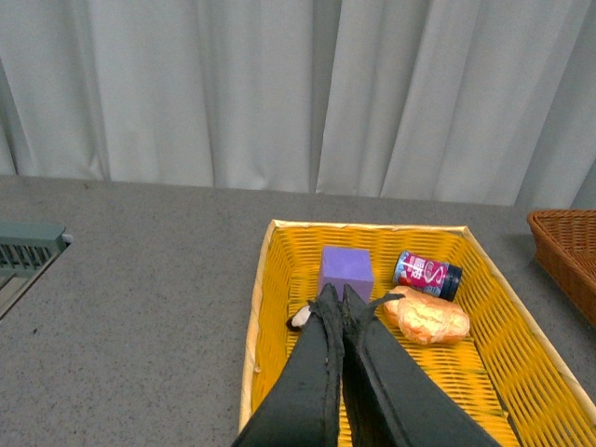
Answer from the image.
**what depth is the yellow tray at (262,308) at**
approximately 386 mm

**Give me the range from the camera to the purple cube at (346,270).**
approximately 430 mm

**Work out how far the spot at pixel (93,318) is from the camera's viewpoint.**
approximately 437 mm

